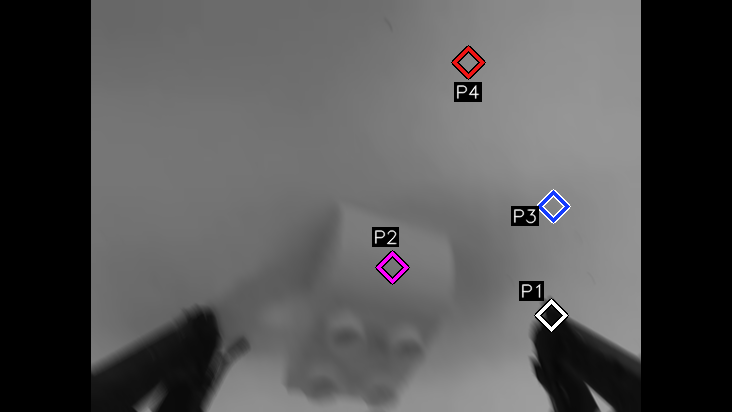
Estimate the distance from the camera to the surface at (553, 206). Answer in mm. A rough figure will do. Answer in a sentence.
It's about 101 mm away.
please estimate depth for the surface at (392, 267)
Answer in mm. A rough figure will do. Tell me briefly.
Roughly 78 mm from the viewpoint.
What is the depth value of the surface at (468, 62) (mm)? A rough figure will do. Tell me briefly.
80 mm or so.
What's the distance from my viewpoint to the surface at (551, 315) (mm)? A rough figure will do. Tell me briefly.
87 mm from the camera.
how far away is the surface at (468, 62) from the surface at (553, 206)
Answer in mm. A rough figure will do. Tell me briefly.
~52 mm
